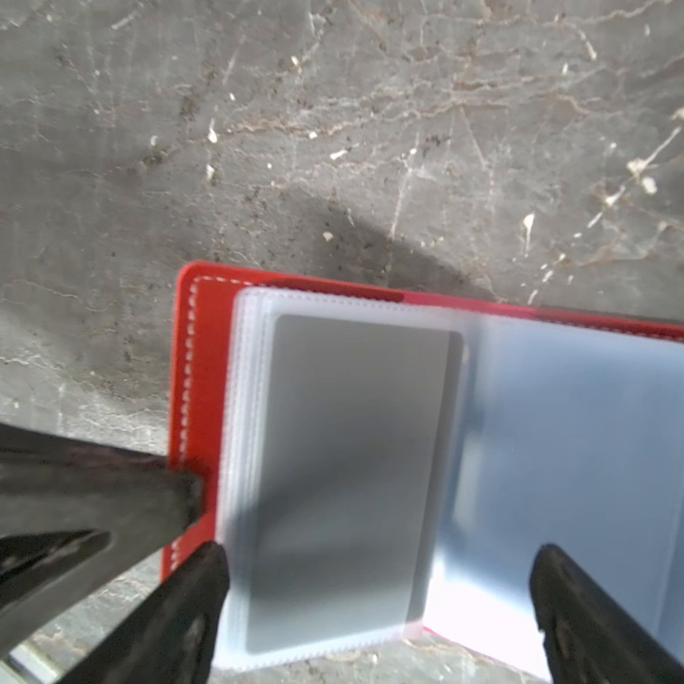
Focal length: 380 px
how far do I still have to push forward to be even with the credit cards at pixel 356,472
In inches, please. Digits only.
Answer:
0.6
